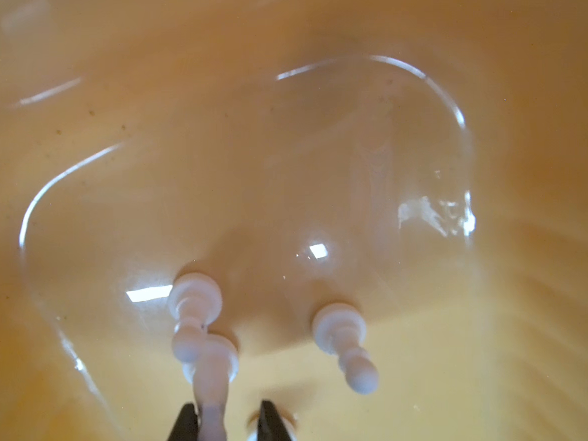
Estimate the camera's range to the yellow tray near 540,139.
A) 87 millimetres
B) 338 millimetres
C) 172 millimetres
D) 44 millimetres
A
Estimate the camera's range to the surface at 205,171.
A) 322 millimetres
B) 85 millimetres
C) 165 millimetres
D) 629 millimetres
B
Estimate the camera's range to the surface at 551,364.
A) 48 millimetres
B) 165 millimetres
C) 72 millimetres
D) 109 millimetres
D
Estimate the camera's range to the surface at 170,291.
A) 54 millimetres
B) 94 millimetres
B
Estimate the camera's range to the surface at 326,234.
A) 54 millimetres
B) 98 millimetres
B
